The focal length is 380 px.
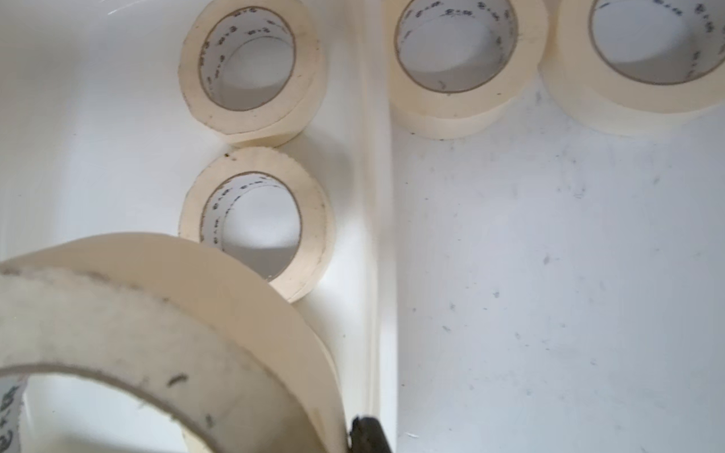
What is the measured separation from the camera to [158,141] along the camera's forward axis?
12.77 inches

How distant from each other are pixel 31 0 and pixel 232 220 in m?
0.245

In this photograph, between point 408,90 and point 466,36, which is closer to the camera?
point 408,90

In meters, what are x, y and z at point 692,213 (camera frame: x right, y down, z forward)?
(0.215, -0.008, 0.300)

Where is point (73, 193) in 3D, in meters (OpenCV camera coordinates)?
(-0.276, -0.030, 0.323)

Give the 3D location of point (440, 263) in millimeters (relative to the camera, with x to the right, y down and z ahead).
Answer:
(55, 26, 301)

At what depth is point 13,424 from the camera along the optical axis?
8.9 cm

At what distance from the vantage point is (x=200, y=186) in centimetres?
27.9

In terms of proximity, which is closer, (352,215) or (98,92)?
(352,215)

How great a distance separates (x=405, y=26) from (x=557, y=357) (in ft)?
0.813

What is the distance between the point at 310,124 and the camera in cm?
31.8

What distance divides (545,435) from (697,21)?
0.926ft

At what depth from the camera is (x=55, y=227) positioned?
318mm

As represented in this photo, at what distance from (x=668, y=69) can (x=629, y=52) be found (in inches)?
1.04

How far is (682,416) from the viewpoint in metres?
0.284

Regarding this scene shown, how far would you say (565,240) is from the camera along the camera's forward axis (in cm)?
30.0

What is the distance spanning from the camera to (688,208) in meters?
0.300

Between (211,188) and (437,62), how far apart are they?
20.0 centimetres

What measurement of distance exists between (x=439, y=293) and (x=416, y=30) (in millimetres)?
195

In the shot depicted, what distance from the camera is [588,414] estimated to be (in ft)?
0.936

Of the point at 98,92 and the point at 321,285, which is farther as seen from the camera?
the point at 98,92
